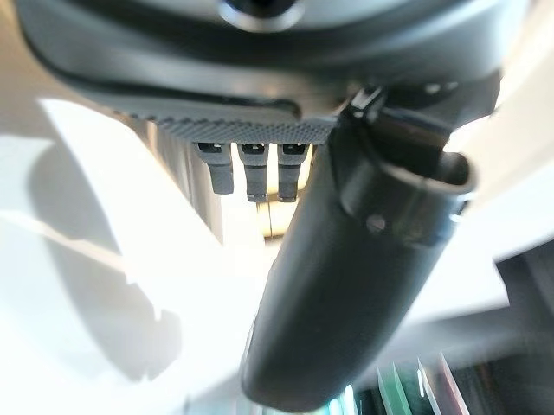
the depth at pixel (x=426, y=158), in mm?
51 millimetres
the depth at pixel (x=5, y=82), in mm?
91 millimetres
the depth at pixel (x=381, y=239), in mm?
54 millimetres
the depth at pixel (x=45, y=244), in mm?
113 millimetres
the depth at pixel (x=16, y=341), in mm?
110 millimetres
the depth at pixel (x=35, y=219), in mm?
108 millimetres
